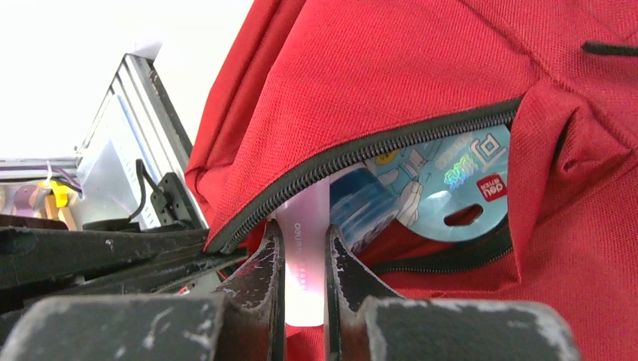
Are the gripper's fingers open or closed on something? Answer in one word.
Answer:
Closed
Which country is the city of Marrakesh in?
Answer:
Morocco
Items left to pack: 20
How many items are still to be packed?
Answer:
20 items
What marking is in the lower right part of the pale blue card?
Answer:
A small red logo label
Who is nearer to the camera, the pale slim packet at column 305, row 248 or the point at column 205, row 198?
Answer:
pale slim packet at column 305, row 248
Is the camera more than 6 cm away from the point at column 508, row 61?
Answer:
yes
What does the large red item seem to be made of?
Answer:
It seems to be made of woven fabric.
Please report the distance between the lens and the point at column 293, row 184. [cm] Roughly is fine.
Answer:
12
